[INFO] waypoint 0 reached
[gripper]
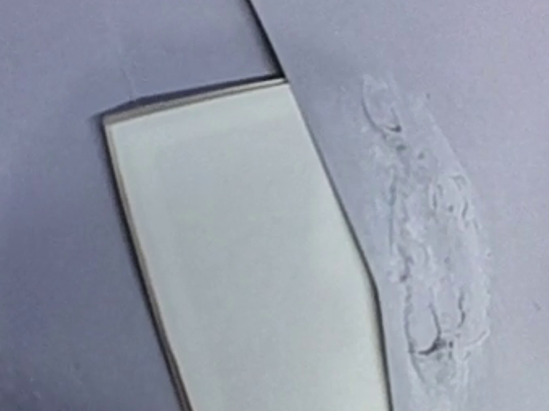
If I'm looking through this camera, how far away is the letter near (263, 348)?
roughly 3.5 inches
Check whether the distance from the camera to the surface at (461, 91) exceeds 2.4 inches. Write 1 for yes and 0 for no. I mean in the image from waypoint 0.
1
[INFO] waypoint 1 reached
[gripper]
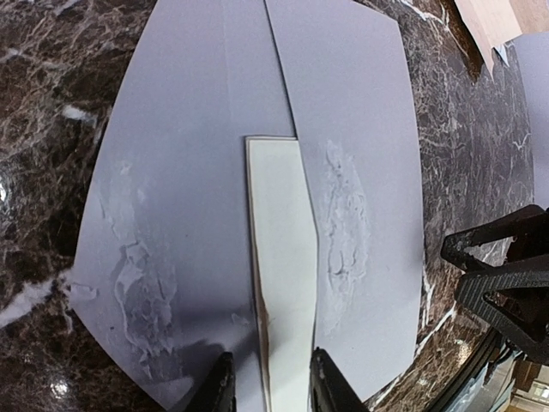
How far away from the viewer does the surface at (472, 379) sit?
roughly 10.5 inches
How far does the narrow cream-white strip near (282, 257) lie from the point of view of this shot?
roughly 4.1 inches
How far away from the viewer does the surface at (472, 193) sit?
roughly 8.0 inches
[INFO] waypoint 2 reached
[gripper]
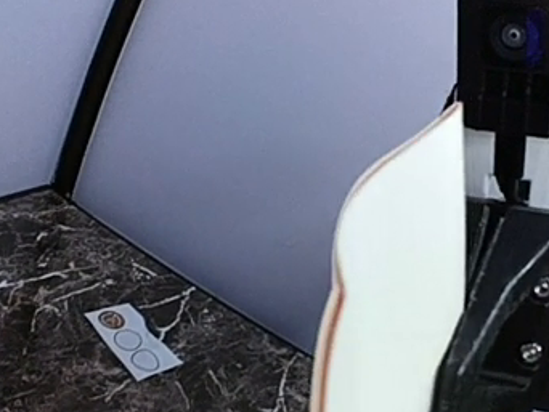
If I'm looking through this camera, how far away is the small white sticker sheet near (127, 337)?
roughly 24.3 inches
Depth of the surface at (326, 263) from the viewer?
roughly 30.8 inches
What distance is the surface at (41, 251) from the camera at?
roughly 27.2 inches
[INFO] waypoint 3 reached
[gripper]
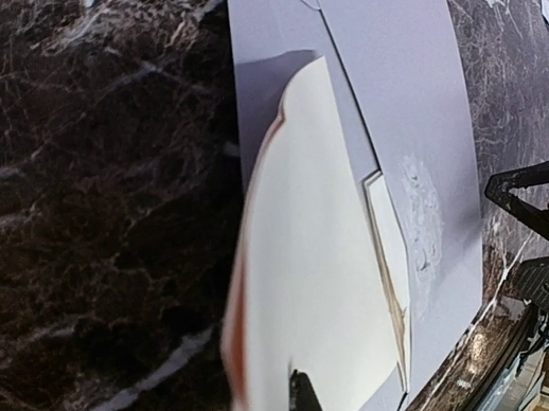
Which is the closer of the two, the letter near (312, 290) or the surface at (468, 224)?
the letter near (312, 290)
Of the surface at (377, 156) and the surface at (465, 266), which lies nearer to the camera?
the surface at (377, 156)
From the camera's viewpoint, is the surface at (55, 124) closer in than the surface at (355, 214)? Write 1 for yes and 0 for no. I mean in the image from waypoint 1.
1
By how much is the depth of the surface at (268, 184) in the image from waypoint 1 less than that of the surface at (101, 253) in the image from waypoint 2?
25.5 inches
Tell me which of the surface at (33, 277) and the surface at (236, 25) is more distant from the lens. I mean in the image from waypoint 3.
the surface at (236, 25)
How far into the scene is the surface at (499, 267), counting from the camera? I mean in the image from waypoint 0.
roughly 4.9 inches
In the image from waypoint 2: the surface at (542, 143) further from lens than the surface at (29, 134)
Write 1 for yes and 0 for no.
0
